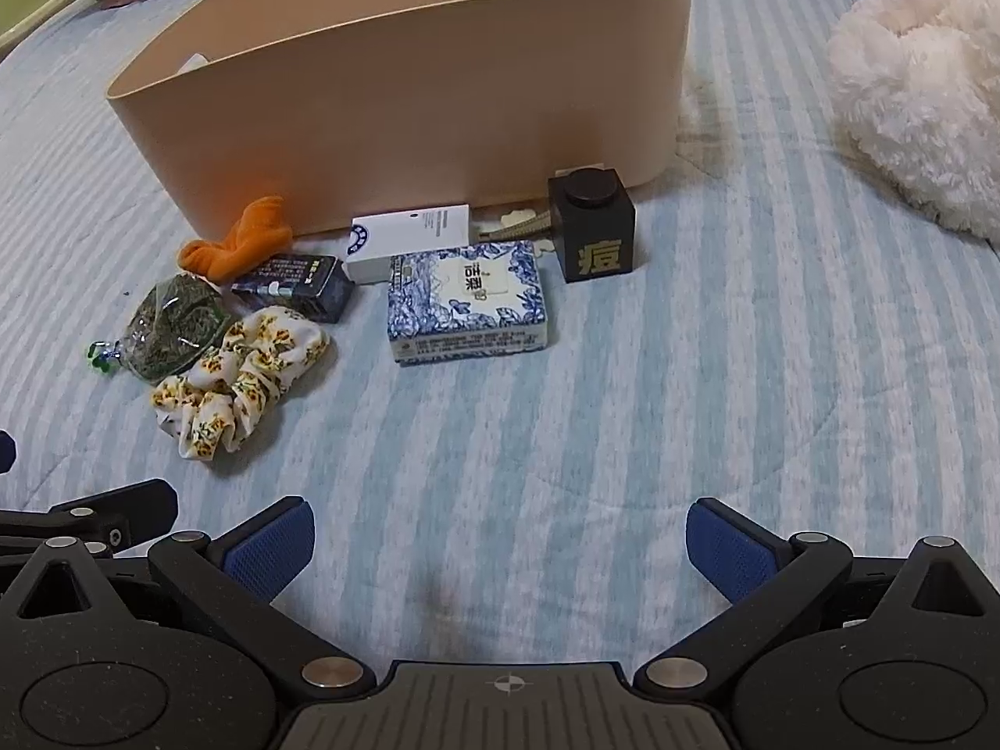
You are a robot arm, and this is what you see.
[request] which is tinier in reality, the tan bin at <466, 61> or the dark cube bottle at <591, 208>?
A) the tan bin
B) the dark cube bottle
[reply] B
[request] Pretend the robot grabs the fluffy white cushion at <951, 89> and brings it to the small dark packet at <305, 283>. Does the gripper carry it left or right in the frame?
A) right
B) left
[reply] B
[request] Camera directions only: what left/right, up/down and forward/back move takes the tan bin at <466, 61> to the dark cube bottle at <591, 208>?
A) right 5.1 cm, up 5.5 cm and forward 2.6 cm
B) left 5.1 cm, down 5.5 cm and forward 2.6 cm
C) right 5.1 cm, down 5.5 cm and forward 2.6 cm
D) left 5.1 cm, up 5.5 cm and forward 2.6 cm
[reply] C
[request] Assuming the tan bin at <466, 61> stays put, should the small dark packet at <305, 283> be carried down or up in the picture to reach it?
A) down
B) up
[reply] B
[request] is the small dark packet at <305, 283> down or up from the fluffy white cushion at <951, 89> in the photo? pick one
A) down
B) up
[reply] A
